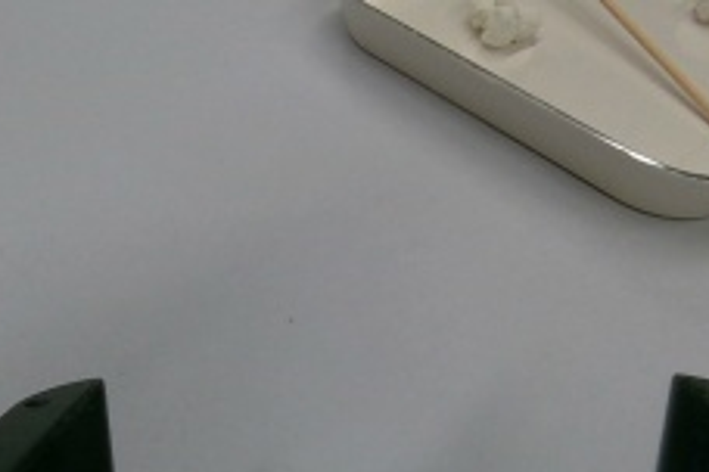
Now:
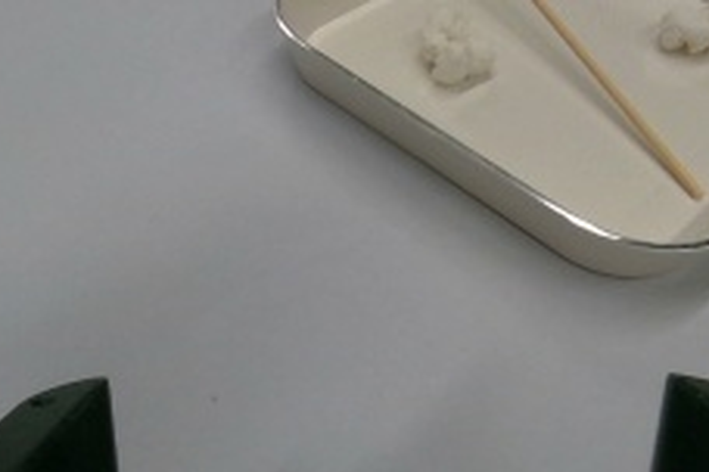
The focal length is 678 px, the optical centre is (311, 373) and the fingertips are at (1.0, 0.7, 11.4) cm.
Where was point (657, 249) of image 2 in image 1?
out of view
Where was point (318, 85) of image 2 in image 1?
[372, 47]
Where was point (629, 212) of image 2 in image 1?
[681, 156]
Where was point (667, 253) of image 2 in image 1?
out of view
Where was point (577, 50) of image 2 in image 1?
[620, 17]
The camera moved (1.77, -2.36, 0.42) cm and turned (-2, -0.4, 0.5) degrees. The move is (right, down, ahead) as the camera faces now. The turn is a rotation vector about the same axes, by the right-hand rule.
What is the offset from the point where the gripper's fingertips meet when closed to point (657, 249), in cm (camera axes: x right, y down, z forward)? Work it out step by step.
In image 1: out of view, so can't triangulate
Depth by eye: about 15.2 cm
Right of the camera = (x - centre x) * depth / focal length = (657 - 311) * 15.2 / 678 = 7.8 cm
Down from the camera = (y - centre y) * depth / focal length = (249 - 373) * 15.2 / 678 = -2.8 cm
From the fingertips = (right, down, depth) - fingertips = (7.8, -2.8, 15.2) - (1.0, 0.7, 11.4) = (6.8, -3.5, 3.8) cm
If I closed now, would that point be between the fingertips? no
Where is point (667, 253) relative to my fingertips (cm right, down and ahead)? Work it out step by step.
In image 1: out of view, so can't triangulate
Depth by eye: about 15.3 cm
Right of the camera = (x - centre x) * depth / focal length = (667 - 311) * 15.3 / 678 = 8.0 cm
Down from the camera = (y - centre y) * depth / focal length = (253 - 373) * 15.3 / 678 = -2.7 cm
From the fingertips = (right, down, depth) - fingertips = (8.0, -2.7, 15.3) - (1.0, 0.7, 11.4) = (7.0, -3.4, 3.9) cm
If I closed now, would that point be between the fingertips? no
